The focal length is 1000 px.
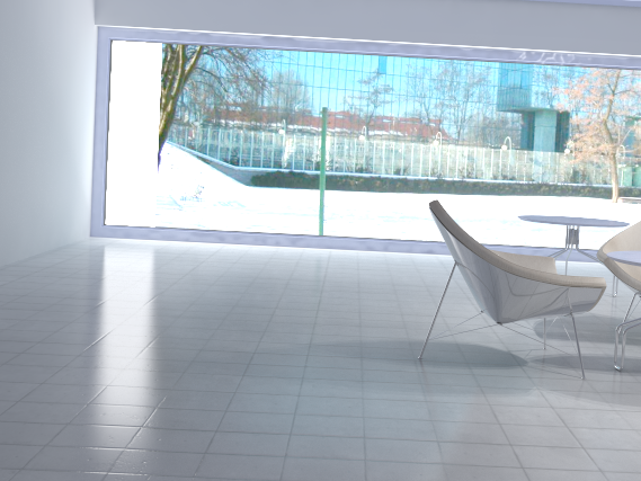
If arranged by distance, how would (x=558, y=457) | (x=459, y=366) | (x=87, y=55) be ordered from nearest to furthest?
1. (x=558, y=457)
2. (x=459, y=366)
3. (x=87, y=55)

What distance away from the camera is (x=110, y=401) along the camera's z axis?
3752mm

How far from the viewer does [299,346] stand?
193 inches

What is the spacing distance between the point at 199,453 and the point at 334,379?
3.82 ft

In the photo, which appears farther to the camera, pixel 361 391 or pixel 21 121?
pixel 21 121

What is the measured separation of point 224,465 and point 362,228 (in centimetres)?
828

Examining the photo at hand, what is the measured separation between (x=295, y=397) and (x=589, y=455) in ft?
3.85

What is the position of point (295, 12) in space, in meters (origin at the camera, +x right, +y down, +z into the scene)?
(-0.23, -2.13, 9.33)

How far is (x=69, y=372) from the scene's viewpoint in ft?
13.7

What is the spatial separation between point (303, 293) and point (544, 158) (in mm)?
5339

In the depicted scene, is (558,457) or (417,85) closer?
(558,457)

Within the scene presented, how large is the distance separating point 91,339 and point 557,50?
235 inches

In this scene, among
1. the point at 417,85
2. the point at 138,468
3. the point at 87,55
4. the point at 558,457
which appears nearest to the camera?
the point at 138,468

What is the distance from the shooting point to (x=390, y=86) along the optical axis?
11.1 m

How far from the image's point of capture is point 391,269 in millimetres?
8210

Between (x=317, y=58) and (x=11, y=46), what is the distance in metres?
4.50

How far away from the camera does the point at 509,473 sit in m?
3.09

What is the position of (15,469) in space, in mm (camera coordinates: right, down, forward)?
(-880, 660, 2969)

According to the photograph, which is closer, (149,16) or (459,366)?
(459,366)

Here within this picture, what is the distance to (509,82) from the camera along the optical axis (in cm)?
1107

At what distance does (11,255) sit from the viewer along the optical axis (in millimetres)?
7512

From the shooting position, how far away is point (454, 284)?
294 inches

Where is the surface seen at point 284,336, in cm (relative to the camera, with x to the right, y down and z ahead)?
(-18, 49, 515)
